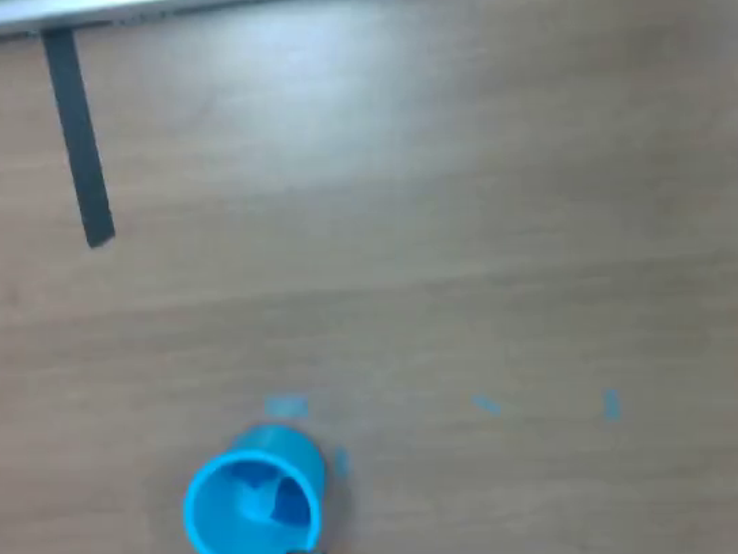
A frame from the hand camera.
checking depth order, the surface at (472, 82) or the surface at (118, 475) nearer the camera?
In the depth comparison of the surface at (472, 82) and the surface at (118, 475), the closer one is the surface at (472, 82).
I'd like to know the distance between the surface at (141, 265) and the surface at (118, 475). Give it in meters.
The estimated distance from the surface at (118, 475) to the surface at (141, 265) is 0.178 metres.
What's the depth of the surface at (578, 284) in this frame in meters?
Along the camera's viewing axis, the surface at (578, 284) is 0.611 metres out.
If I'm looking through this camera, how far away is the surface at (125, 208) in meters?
The camera sees the surface at (125, 208) at a depth of 0.638 metres.
